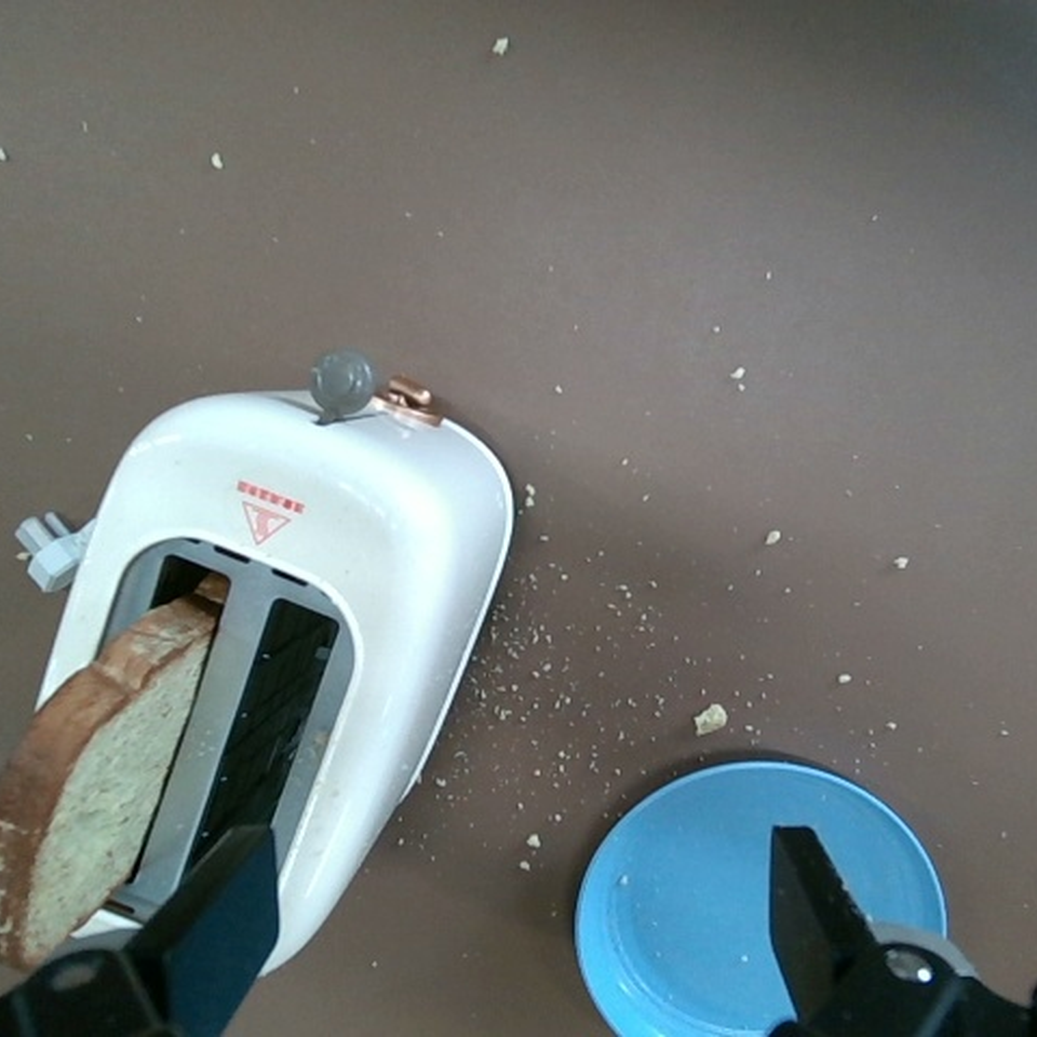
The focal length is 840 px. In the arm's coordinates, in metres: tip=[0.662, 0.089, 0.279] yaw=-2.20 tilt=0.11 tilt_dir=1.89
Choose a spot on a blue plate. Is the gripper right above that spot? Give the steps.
Blue plate: pixel (675, 960)
Going straight down, the gripper lands at: (594, 550)
Error right in the image: about 0.041 m
Error up in the image: about -0.237 m
Image right, in the arm's axes = (cos(yaw), sin(yaw)) = (cos(-2.20), sin(-2.20)) = (-0.589, -0.808)
Image up, in the arm's axes = (-sin(yaw), cos(yaw)) = (0.808, -0.589)
Move = error right * image right + error up * image up = 0.041 * (-0.589, -0.808) + (-0.237) * (0.808, -0.589) = (-0.216, 0.106) m
New position = tip + move = (0.662, 0.089) + (-0.216, 0.106) = (0.446, 0.195) m
Distance to move = sqrt((-0.216)^2 + 0.106^2) = 0.241 m
Lined up (within 0.02 m)? 0.241 >= 0.02, so no
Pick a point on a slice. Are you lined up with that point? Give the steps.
Slice: pixel (65, 819)
Going straight down, the gripper lands at: (594, 550)
Error right in the image: about -0.146 m
Error up in the image: about -0.034 m
Image right, in the arm's axes = (cos(yaw), sin(yaw)) = (cos(-2.20), sin(-2.20)) = (-0.589, -0.808)
Image up, in the arm's axes = (-sin(yaw), cos(yaw)) = (0.808, -0.589)
Move = error right * image right + error up * image up = -0.146 * (-0.589, -0.808) + (-0.034) * (0.808, -0.589) = (0.059, 0.138) m
New position = tip + move = (0.662, 0.089) + (0.059, 0.138) = (0.721, 0.227) m
Distance to move = sqrt(0.059^2 + 0.138^2) = 0.150 m
Lined up (within 0.02 m)? 0.150 >= 0.02, so no
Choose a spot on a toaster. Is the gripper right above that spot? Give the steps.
Toaster: pixel (348, 513)
Going straight down, the gripper lands at: (594, 550)
Error right in the image: about -0.075 m
Error up in the image: about 0.047 m
Image right, in the arm's axes = (cos(yaw), sin(yaw)) = (cos(-2.20), sin(-2.20)) = (-0.589, -0.808)
Image up, in the arm's axes = (-sin(yaw), cos(yaw)) = (0.808, -0.589)
Move = error right * image right + error up * image up = -0.075 * (-0.589, -0.808) + 0.047 * (0.808, -0.589) = (0.082, 0.033) m
New position = tip + move = (0.662, 0.089) + (0.082, 0.033) = (0.744, 0.122) m
Distance to move = sqrt(0.082^2 + 0.033^2) = 0.088 m
Lined up (within 0.02 m)? 0.088 >= 0.02, so no
